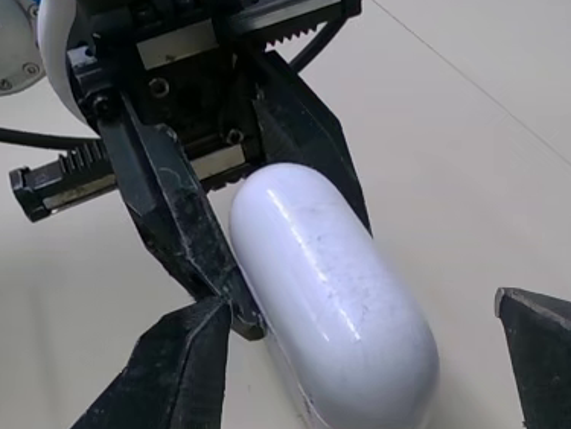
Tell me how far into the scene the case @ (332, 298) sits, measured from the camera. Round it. The depth of the case @ (332, 298) is 0.09 metres.
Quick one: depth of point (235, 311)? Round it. Point (235, 311) lies at roughly 0.10 metres from the camera.
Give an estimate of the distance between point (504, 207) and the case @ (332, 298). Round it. From point (504, 207) to the case @ (332, 298) it is 0.27 metres.
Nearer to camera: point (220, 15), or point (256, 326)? Of point (220, 15) and point (256, 326), the lower depth value goes to point (256, 326).
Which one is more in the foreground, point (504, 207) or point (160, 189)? Out of point (504, 207) and point (160, 189), closest to the camera is point (160, 189).
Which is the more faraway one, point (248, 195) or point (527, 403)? Comparing point (527, 403) and point (248, 195), the more distant object is point (248, 195).
